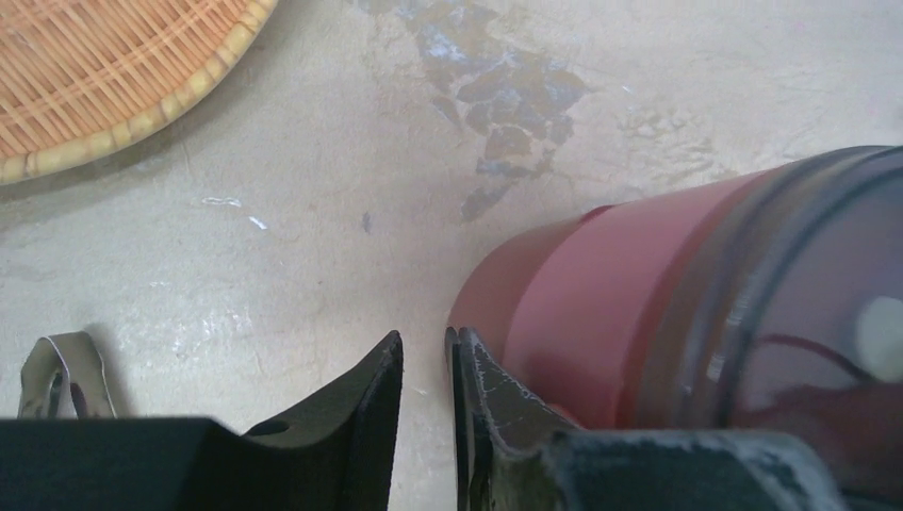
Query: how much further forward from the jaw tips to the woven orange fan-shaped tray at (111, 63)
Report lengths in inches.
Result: The approach-axis offset between the TCP and the woven orange fan-shaped tray at (111, 63) is 4.6 inches.
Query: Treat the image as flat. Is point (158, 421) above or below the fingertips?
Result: In the image, point (158, 421) is below the fingertips.
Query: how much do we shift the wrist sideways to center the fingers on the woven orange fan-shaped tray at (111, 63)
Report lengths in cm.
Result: For the fingers to line up with the woven orange fan-shaped tray at (111, 63), the hand should shift 14.6 centimeters to the left.
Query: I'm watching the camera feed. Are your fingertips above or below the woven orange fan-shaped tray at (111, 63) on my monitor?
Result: In the photo, the fingertips are below the woven orange fan-shaped tray at (111, 63).
